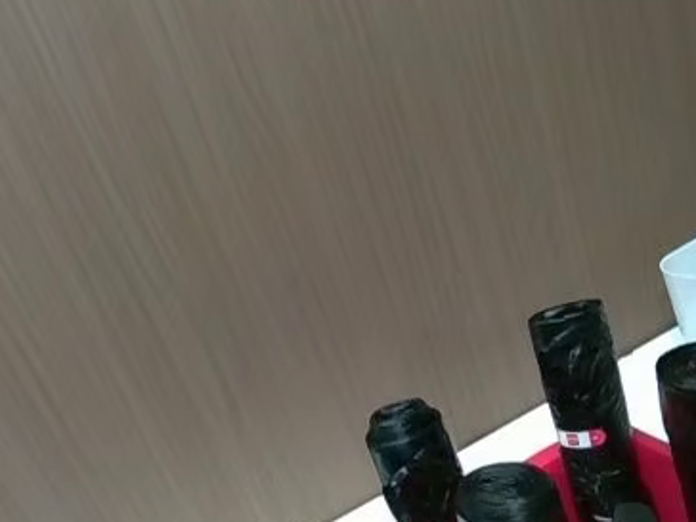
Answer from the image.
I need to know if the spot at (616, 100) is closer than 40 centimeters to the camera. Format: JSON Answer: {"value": false}
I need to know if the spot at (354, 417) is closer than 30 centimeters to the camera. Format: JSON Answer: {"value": false}
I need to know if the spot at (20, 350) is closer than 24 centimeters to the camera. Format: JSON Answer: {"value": false}
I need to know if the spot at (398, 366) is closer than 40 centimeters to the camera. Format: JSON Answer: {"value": false}
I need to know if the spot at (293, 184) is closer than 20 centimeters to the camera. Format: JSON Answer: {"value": false}
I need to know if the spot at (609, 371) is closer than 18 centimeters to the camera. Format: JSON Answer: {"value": false}
